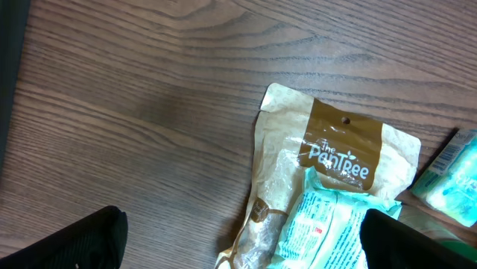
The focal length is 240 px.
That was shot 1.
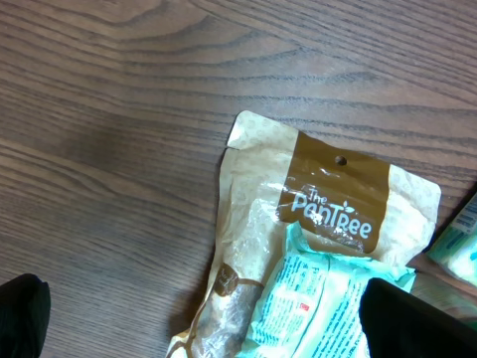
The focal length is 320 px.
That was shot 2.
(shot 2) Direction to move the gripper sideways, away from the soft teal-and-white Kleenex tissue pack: left.
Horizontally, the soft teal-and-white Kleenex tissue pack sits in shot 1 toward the right.
